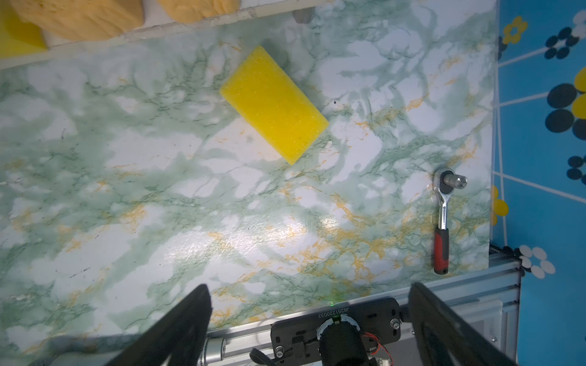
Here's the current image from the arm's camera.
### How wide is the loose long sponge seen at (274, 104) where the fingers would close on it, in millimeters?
about 67 millimeters

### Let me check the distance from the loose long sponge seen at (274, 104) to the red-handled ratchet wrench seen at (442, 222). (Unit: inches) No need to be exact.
about 11 inches

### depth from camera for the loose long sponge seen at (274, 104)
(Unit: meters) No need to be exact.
about 0.24 meters

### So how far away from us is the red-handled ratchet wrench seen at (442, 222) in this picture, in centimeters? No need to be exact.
about 30 centimeters

